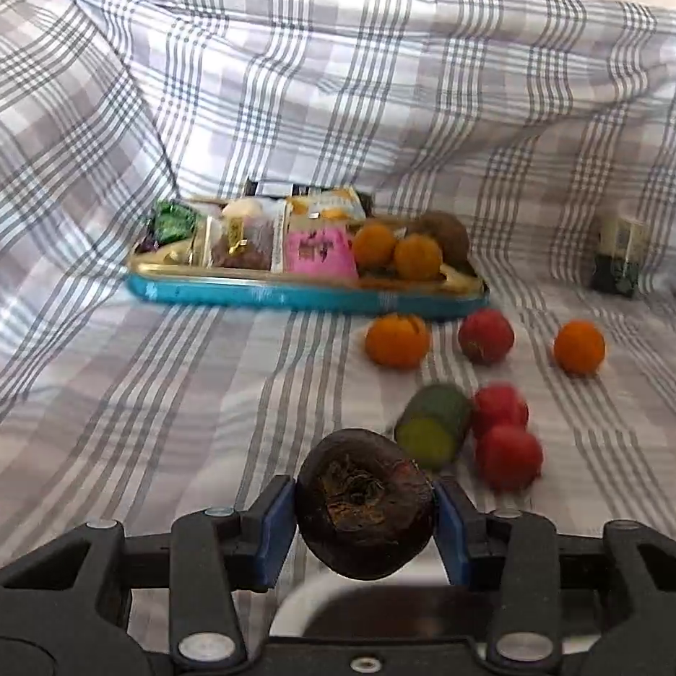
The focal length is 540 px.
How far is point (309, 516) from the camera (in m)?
0.138
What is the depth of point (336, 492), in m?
0.139
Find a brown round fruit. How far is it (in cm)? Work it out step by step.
Location: (364, 503)
Endpoints: (310, 453), (413, 557)
Size in the image = √((413 - 310)² + (557 - 453)²) = 146 px
Actual size ≈ 4.0 cm
Depth = focal length · actual size / size in the image = 540 · 4.0 / 146 = 14.8 cm
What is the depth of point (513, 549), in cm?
8.5
